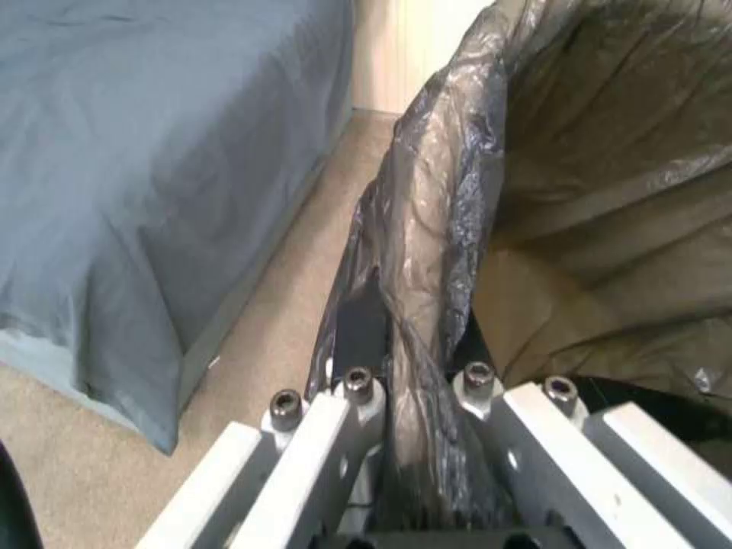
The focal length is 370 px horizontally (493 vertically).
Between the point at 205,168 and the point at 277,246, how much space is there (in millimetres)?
305

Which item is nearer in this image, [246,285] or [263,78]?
[263,78]

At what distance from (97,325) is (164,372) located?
0.270ft

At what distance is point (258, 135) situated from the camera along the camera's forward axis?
563 millimetres

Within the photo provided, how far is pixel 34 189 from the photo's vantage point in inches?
15.54

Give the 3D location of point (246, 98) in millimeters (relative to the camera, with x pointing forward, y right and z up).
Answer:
(536, -168, 196)

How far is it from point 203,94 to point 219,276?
18.5 cm

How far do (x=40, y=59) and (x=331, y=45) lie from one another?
1.546ft

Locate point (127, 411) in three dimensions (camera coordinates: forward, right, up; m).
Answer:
(0.415, -0.261, -0.107)

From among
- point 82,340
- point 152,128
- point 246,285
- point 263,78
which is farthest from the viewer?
point 246,285

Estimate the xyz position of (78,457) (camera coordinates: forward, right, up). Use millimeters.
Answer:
(574, -435, -201)

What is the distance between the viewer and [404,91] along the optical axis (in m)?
0.978

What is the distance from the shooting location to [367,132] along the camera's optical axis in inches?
39.23

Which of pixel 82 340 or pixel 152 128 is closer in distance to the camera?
pixel 82 340

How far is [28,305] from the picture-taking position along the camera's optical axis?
0.355 metres

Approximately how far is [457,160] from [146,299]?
0.390 meters

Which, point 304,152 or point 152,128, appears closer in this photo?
point 152,128

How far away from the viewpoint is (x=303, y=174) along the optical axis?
690 mm

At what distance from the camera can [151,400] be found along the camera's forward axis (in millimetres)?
422

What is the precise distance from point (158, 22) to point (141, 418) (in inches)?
20.14

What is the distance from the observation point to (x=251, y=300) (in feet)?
2.344

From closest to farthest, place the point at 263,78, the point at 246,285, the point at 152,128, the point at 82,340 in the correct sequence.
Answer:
the point at 82,340 < the point at 152,128 < the point at 263,78 < the point at 246,285

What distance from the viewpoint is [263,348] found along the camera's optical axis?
0.656 m
